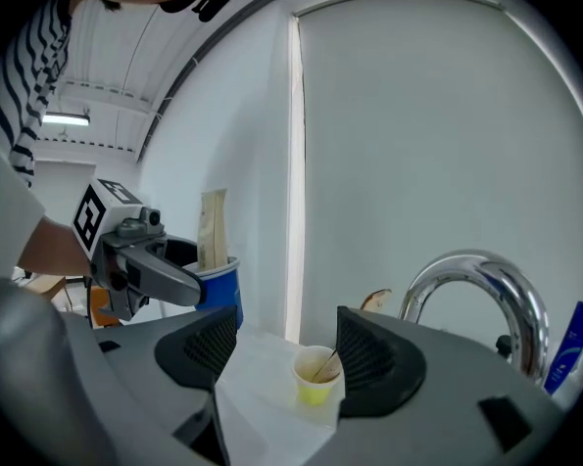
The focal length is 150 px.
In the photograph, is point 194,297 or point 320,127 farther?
point 320,127

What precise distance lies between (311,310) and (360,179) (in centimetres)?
38.6

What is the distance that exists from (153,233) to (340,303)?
0.42 metres

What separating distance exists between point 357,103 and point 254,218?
0.46 m

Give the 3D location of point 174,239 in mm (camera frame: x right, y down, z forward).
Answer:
(-158, 9, 169)

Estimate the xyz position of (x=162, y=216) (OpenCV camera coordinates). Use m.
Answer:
(-0.773, -0.097, 0.709)

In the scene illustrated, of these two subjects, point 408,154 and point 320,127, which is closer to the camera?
point 408,154

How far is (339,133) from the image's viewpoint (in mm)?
372

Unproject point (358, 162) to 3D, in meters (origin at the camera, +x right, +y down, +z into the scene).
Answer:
(0.177, -0.187, 0.351)

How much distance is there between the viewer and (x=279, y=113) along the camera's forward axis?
0.36 m

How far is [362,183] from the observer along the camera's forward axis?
0.35 metres

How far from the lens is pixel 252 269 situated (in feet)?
1.20

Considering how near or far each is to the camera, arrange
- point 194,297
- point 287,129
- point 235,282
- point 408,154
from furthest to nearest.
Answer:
point 287,129 → point 408,154 → point 235,282 → point 194,297

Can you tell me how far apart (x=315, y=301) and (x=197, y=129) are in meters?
0.83

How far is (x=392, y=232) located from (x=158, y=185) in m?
1.35

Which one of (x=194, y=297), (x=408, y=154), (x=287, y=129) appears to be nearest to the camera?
(x=194, y=297)

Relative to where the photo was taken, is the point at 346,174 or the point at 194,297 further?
the point at 346,174

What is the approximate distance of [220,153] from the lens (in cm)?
39.6

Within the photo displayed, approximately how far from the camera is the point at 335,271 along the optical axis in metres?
0.38

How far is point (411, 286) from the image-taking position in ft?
0.94

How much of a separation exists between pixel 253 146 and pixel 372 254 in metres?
0.41

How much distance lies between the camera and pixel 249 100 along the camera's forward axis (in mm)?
352

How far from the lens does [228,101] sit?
39.8 centimetres
